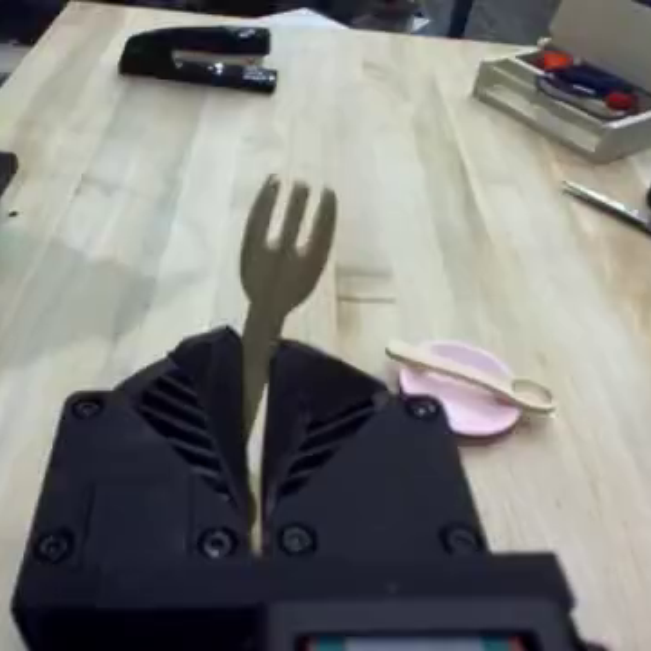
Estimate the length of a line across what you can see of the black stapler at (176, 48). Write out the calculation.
Real span ≈ 14.4 cm
Edges: (128, 42), (255, 59)
Span in pixels = √((255 - 128)² + (59 - 42)²) = 128 px
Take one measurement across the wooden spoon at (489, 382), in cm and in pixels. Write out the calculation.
Real span ≈ 11.1 cm
Edges: (388, 348), (554, 404)
Span in pixels = √((554 - 388)² + (404 - 348)²) = 175 px
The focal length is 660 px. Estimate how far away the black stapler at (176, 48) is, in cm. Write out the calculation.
Depth = focal length · real span / span in pixels = 660 · 14.4 / 128 = 74.2 cm
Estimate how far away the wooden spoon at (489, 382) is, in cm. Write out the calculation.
Depth = focal length · real span / span in pixels = 660 · 11.1 / 175 = 41.9 cm
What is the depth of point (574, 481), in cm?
39.3
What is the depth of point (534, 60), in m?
0.785
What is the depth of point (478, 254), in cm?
55.6
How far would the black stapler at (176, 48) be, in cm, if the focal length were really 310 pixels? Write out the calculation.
Depth = focal length · real span / span in pixels = 310 · 14.4 / 128 = 34.9 cm
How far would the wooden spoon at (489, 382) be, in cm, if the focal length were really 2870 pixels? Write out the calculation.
Depth = focal length · real span / span in pixels = 2870 · 11.1 / 175 = 182.0 cm
